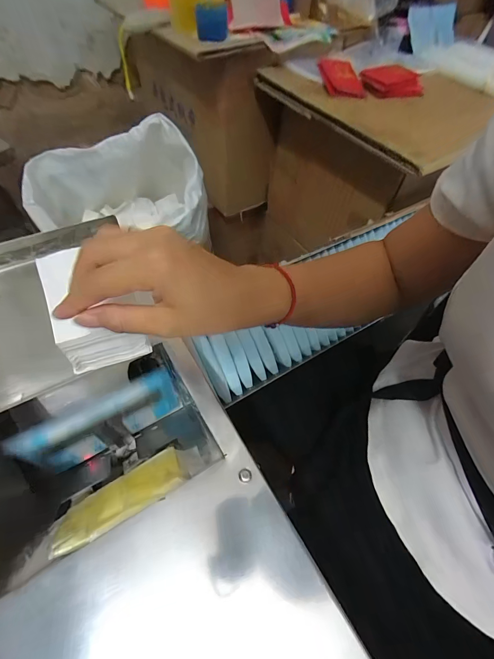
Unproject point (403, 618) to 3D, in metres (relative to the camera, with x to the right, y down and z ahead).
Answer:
(0.163, 0.302, 0.327)

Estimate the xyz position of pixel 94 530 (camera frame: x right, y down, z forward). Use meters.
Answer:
(-0.109, 0.144, 0.224)

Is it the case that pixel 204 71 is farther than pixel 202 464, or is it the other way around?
pixel 204 71

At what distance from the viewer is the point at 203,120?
828 millimetres

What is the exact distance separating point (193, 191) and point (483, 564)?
0.694 metres

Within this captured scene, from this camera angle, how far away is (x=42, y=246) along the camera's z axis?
353 mm

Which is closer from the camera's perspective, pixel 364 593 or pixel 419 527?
pixel 419 527

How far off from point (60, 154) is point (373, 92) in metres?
0.686

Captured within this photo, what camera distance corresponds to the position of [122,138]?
689 mm

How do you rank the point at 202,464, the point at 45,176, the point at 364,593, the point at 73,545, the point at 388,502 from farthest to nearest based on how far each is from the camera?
the point at 45,176
the point at 364,593
the point at 388,502
the point at 202,464
the point at 73,545

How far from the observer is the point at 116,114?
1303 millimetres

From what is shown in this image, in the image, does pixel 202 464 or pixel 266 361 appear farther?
pixel 266 361

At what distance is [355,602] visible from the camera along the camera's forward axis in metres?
0.348

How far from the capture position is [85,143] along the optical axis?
1.338 m

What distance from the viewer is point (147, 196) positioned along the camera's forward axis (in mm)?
868

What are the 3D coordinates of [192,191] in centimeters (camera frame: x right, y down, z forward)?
(-11.3, -28.6, 64.8)

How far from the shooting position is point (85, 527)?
0.747ft

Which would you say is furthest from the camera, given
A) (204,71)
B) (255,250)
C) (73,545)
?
(255,250)

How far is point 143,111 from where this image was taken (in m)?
1.313

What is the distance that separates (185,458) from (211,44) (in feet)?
2.454

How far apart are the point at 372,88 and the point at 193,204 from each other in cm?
44.6

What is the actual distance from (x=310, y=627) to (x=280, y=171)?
0.977 meters
